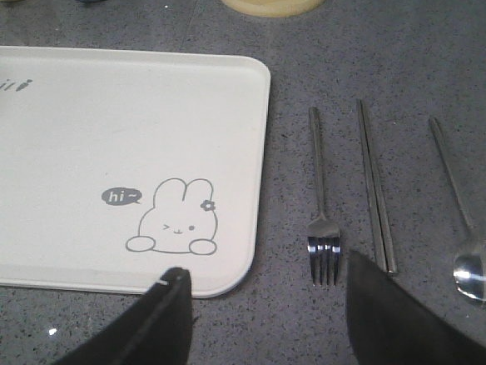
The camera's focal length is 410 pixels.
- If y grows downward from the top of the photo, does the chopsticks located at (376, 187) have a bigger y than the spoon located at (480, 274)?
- No
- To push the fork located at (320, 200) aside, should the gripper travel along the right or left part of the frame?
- Right
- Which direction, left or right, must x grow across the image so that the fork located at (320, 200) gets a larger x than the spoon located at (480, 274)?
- Left
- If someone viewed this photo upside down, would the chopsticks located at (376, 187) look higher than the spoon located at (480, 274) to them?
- No
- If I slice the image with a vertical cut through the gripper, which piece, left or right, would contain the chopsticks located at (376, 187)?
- Right
